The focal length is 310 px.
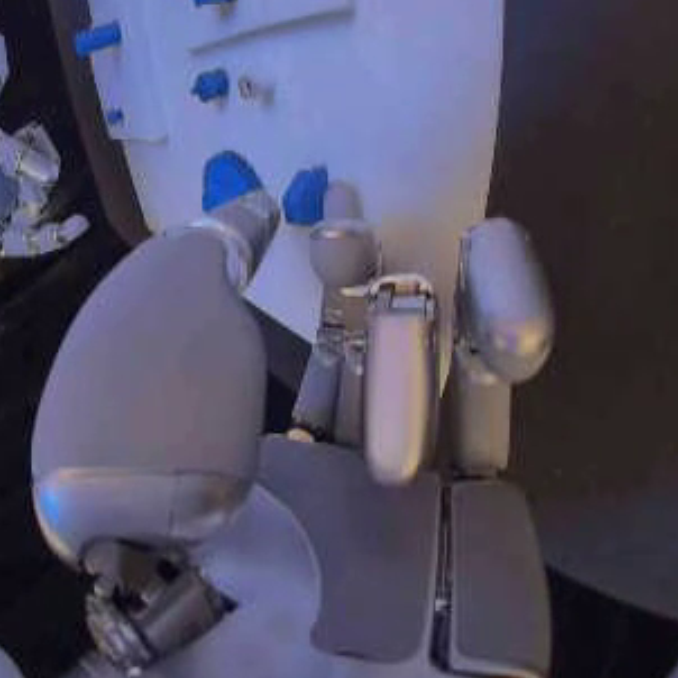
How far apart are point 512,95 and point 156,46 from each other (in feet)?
0.728

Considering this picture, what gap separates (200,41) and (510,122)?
0.538ft

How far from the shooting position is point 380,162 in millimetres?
126

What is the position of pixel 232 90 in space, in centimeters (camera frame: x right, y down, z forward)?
(-5.9, -11.4, 14.2)

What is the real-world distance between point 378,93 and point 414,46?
2.3 centimetres

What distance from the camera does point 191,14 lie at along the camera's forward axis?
0.115 meters

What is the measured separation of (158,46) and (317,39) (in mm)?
137

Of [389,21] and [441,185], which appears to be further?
[441,185]

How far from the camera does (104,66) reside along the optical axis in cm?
18.8

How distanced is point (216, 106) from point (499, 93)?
0.527 ft

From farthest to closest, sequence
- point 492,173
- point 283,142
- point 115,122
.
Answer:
1. point 115,122
2. point 283,142
3. point 492,173

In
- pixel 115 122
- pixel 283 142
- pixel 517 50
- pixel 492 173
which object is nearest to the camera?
pixel 517 50

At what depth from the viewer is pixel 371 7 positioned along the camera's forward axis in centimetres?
8.5

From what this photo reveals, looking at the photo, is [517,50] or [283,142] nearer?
[517,50]

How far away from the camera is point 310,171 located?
0.455 feet

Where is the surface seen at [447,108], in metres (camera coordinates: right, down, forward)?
(0.044, -0.066, 0.097)

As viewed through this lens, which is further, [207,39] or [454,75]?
[207,39]

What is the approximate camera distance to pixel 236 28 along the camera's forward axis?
10.9cm

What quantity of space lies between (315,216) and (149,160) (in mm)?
226

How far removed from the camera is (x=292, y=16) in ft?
0.307

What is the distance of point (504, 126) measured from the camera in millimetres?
91

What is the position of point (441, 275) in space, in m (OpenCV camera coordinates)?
(0.049, -0.023, 0.140)

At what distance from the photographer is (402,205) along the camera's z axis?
132 millimetres
